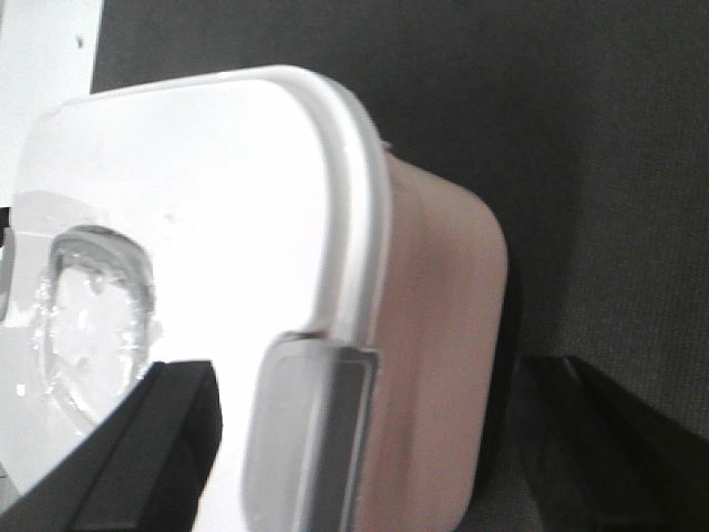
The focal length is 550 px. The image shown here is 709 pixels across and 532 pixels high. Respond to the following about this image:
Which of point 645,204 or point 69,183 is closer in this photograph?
point 645,204

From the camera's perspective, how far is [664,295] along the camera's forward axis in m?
0.227

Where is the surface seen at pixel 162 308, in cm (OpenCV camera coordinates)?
(-7.9, 2.5, 22.6)

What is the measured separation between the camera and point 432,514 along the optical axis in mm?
232

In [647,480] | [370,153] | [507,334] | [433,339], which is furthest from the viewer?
[507,334]

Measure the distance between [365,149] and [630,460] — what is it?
0.108m

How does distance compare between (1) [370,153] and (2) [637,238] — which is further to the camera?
(2) [637,238]

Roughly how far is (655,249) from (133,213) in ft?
0.746

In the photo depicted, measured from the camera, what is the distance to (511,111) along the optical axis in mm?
287

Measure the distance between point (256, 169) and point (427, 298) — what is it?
0.261 feet

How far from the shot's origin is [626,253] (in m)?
0.239

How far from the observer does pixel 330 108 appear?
0.562 ft

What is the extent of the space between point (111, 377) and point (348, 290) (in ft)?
0.501

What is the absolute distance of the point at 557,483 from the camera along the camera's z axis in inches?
3.38

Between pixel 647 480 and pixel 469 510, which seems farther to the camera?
pixel 469 510

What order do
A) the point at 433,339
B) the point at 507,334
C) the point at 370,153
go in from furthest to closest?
the point at 507,334
the point at 433,339
the point at 370,153

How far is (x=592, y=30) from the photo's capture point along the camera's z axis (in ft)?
0.864

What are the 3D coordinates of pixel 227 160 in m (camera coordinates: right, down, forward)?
(-0.047, -0.032, 0.203)

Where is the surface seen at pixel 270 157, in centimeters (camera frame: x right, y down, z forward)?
(-2.8, -3.0, 18.4)

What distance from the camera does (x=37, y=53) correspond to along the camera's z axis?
75.6cm

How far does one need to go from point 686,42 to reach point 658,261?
0.093 m

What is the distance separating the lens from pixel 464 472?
24.7cm

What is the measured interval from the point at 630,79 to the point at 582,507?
0.737ft
